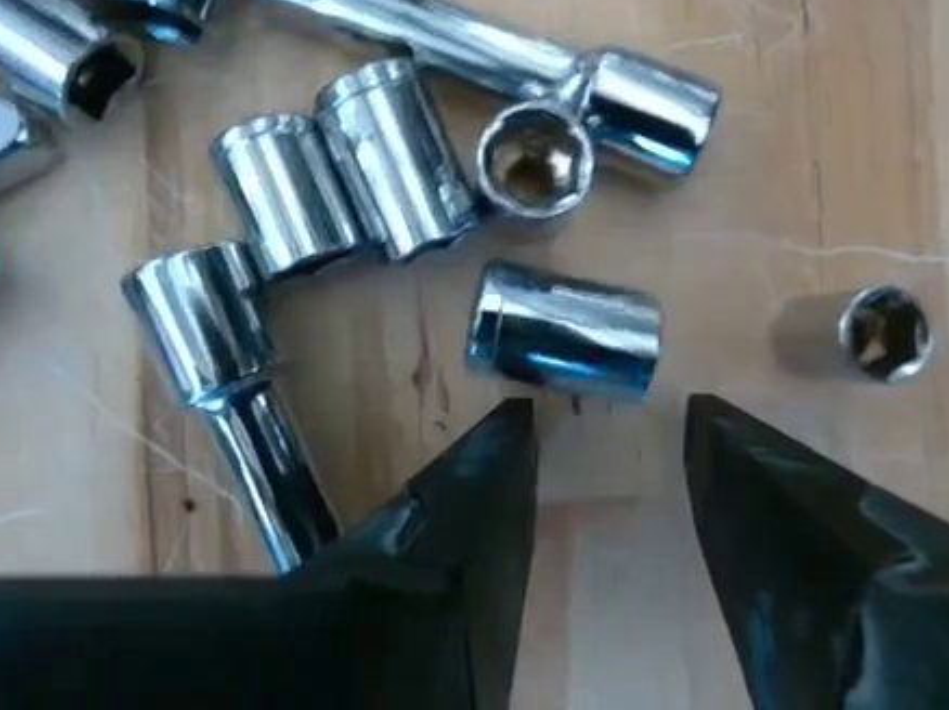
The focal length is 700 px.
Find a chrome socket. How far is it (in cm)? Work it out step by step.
Pixel: (564, 338)
Endpoints: (470, 316), (656, 358)
Apparent span = sqrt((656 - 470)**2 + (358 - 316)**2) = 191 px
Real span ~ 2.5 cm
Distance = focal length * real span / apparent span = 700 * 2.5 / 191 = 9.2 cm
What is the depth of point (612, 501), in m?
0.104
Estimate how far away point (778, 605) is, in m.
0.073
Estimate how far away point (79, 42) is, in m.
0.088
